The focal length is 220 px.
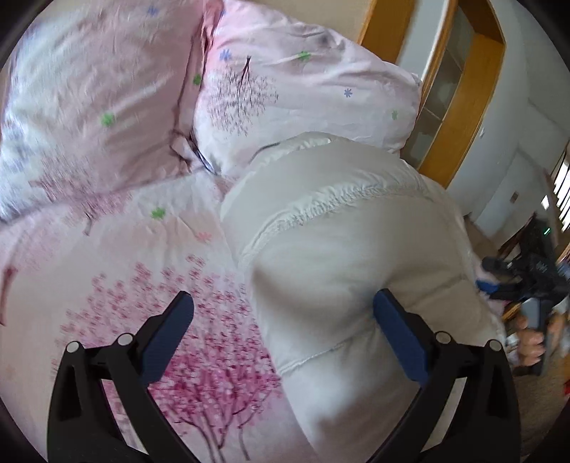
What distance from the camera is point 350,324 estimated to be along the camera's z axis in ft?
0.361

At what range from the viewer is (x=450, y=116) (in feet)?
3.742

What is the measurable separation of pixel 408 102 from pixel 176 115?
521mm

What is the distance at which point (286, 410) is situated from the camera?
149 mm

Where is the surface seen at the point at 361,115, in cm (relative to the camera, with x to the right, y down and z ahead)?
(15.1, -23.2, 36.7)

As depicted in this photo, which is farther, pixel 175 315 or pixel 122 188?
pixel 122 188

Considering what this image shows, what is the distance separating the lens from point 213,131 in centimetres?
33.2

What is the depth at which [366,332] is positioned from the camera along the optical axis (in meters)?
0.106

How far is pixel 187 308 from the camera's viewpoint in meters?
0.101

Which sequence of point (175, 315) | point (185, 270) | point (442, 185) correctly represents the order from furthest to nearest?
point (442, 185)
point (185, 270)
point (175, 315)

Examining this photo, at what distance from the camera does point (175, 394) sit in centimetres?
12.9

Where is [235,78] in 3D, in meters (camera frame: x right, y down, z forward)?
(-0.081, -0.258, 0.294)

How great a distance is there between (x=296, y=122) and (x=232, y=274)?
275 millimetres

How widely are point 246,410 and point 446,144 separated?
190.7 cm

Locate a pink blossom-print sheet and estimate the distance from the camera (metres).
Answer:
(118,263), 0.200 metres

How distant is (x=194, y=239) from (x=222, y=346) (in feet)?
0.461

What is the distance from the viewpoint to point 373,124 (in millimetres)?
387
